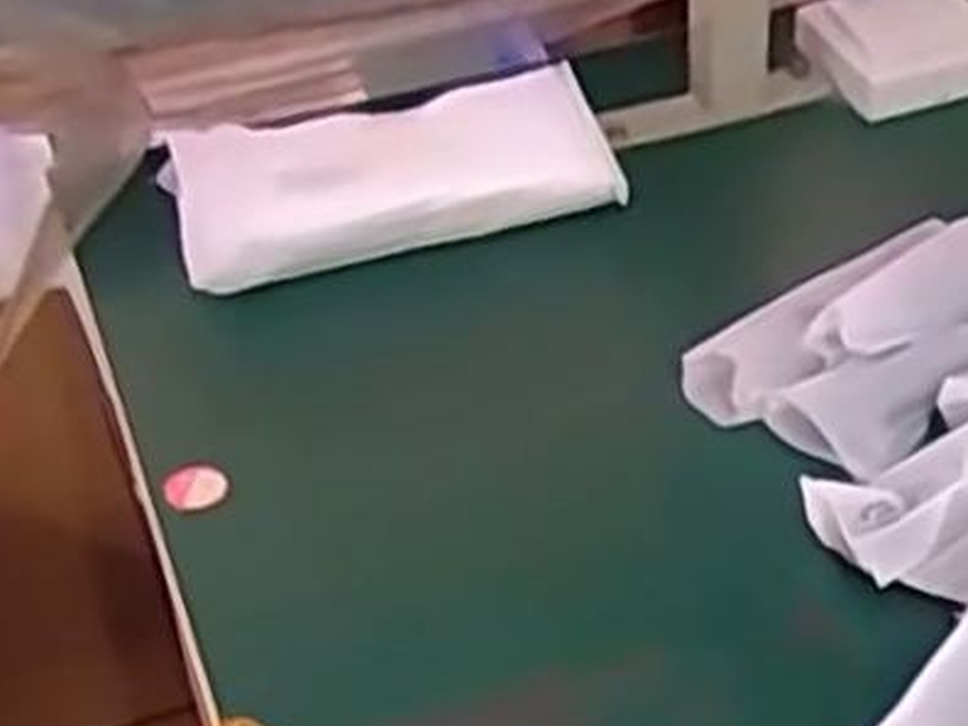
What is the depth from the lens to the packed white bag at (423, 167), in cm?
77.3
